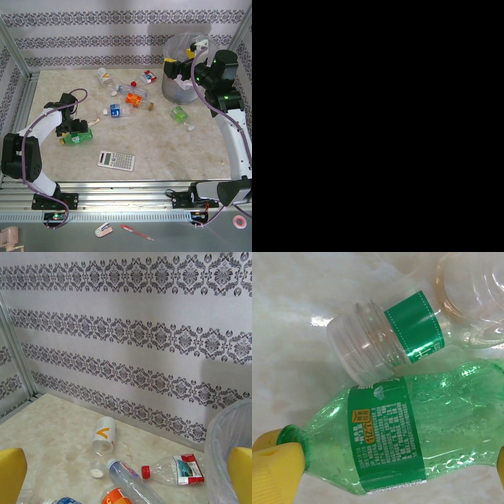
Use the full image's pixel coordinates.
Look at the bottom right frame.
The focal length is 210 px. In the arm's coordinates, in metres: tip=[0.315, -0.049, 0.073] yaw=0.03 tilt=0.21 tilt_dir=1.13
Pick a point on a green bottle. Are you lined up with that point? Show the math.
Green bottle: pixel (444, 420)
Where the gripper would land: (400, 455)
Offset right in the picture: about 0.021 m
Offset up in the picture: about 0.014 m
Picture right, in the arm's axes = (cos(yaw), sin(yaw)) = (cos(0.03), sin(0.03)) = (1.000, 0.030)
Picture up, in the arm's axes = (-sin(yaw), cos(yaw)) = (-0.030, 1.000)
Move = offset right * picture right + offset up * picture up = 0.021 * (1.000, 0.030) + 0.014 * (-0.030, 1.000) = (0.021, 0.015) m
Goal = tip + move = (0.315, -0.049) + (0.021, 0.015) = (0.336, -0.034) m
Distance to move = sqrt(0.021^2 + 0.015^2) = 0.026 m
Lined up (within 0.02 m)? 0.026 >= 0.02, so no
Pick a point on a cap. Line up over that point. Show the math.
Cap: pixel (268, 438)
Where the gripper would land: (400, 455)
Offset right in the picture: about -0.073 m
Offset up in the picture: about -0.007 m, ignoring height (the point only appears above the landing spot because of the viewpoint)
Picture right, in the arm's axes = (cos(yaw), sin(yaw)) = (cos(0.03), sin(0.03)) = (1.000, 0.030)
Picture up, in the arm's axes = (-sin(yaw), cos(yaw)) = (-0.030, 1.000)
Move = offset right * picture right + offset up * picture up = -0.073 * (1.000, 0.030) + (-0.007) * (-0.030, 1.000) = (-0.073, -0.009) m
Goal = tip + move = (0.315, -0.049) + (-0.073, -0.009) = (0.242, -0.058) m
Distance to move = sqrt((-0.073)^2 + (-0.009)^2) = 0.074 m
Lined up to begin with (within 0.02 m)? 0.074 >= 0.02, so no
